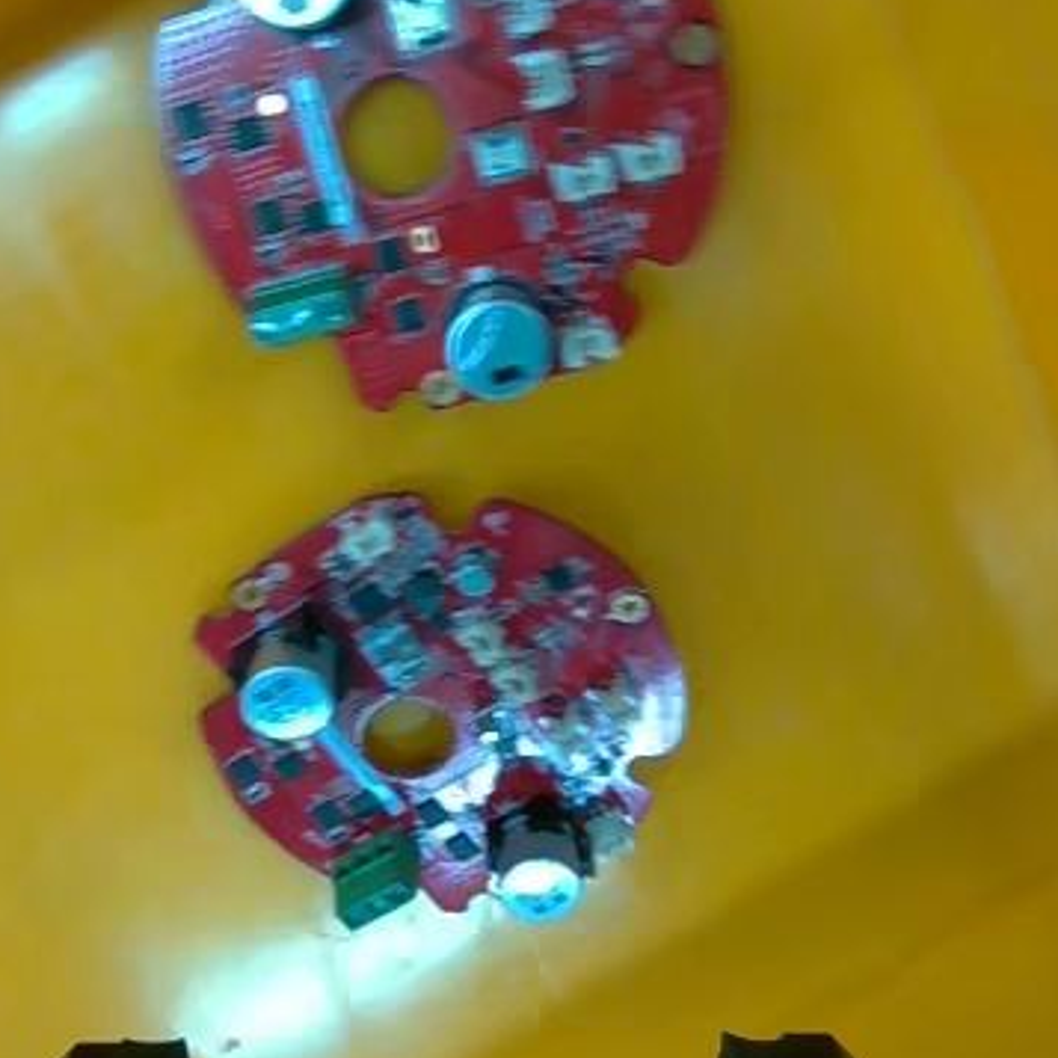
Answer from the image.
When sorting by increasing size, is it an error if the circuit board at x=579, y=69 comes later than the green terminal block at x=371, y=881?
No.
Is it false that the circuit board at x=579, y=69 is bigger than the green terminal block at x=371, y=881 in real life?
No.
